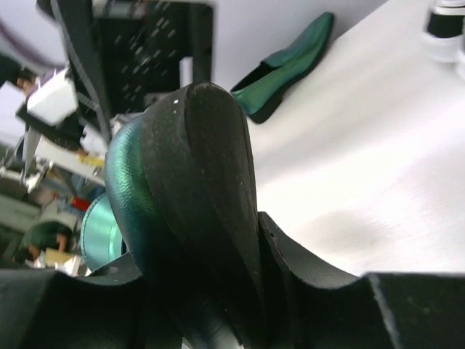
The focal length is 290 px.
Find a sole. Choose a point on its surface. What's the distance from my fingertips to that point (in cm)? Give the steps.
Where the fingertips would meet: pixel (225, 215), depth ~ 14.9 cm
Sole: pixel (441, 50), depth ~ 38.5 cm
Forward = object depth - fingertip depth = 38.5 - 14.9 = 23.6 cm
Right of the fingertips ~ 28.9 cm
Down from the fingertips ~ -19.3 cm
Total distance = sqrt(forward**2 + right**2 + down**2) = sqrt(23.6**2 + 28.9**2 + (-19.3)**2) = 42.0 cm
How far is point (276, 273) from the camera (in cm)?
8.2
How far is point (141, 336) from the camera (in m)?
0.063
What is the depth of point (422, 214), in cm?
36.6
